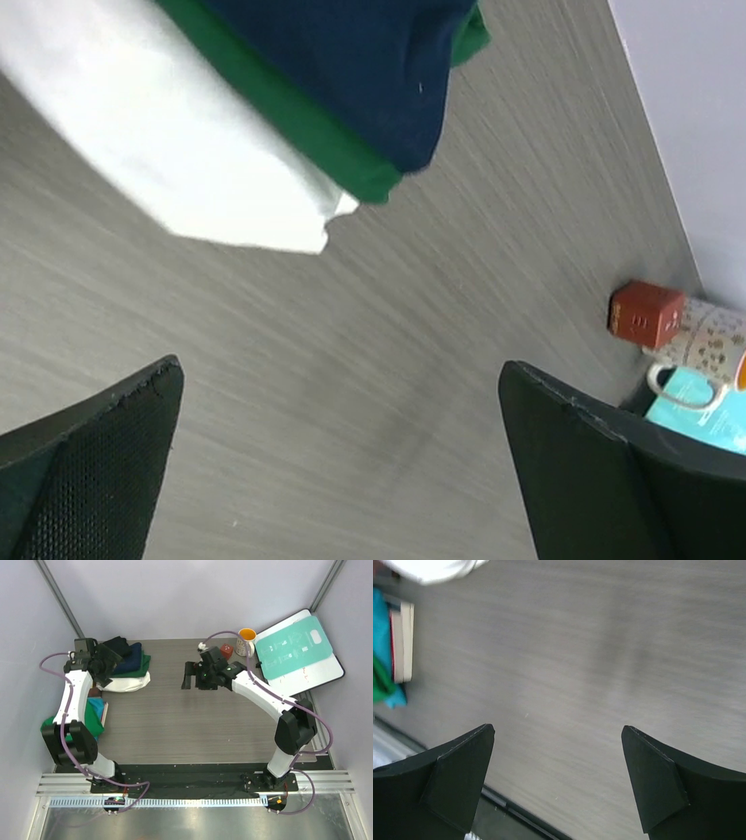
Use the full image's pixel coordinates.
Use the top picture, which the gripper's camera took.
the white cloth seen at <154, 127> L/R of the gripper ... left
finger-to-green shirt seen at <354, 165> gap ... 16 centimeters
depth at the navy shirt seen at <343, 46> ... 24 centimeters
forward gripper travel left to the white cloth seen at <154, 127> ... 14 centimeters
